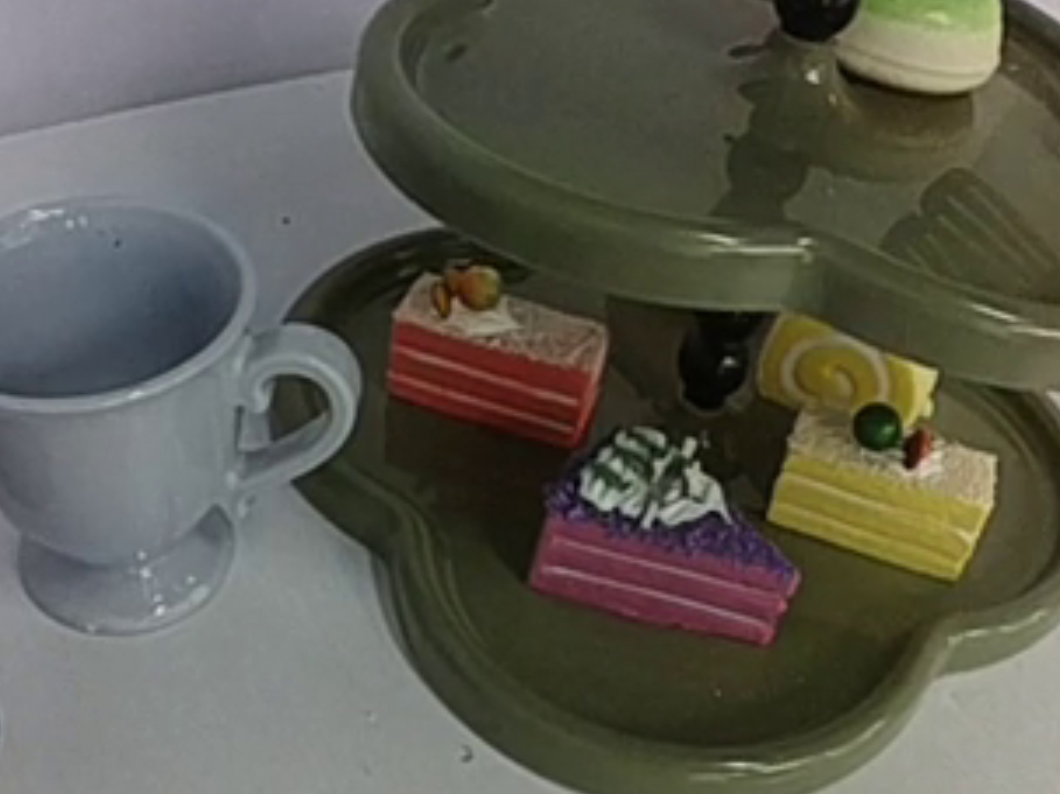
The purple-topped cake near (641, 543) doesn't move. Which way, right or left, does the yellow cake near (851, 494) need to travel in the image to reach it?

Left

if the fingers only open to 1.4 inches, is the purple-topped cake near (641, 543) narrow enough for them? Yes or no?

No

